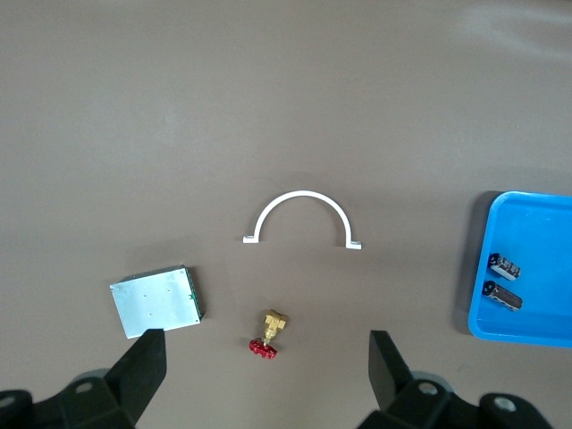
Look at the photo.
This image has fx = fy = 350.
Verify: width of the grey metal box at pixel x=156, y=301 > 30 centimetres? Answer yes or no.
No.
Compute the norm of the vector from the grey metal box at pixel x=156, y=301 to the red handwheel at pixel x=263, y=349. Tell me briefly.
My estimate is 19.8 centimetres.
